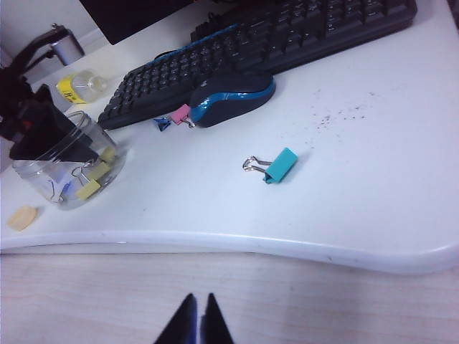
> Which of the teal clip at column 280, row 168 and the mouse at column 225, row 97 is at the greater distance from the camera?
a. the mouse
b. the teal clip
a.
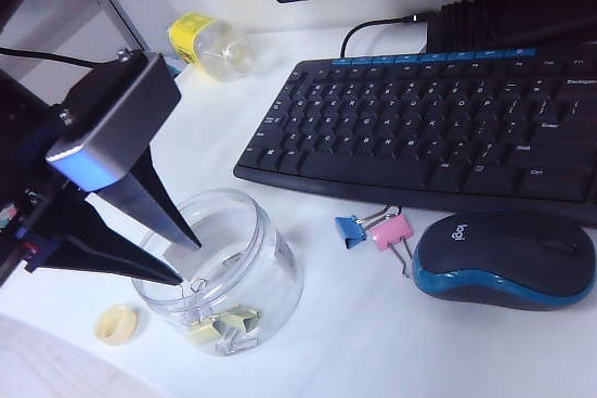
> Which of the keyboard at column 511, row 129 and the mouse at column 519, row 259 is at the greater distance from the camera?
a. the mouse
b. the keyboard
b.
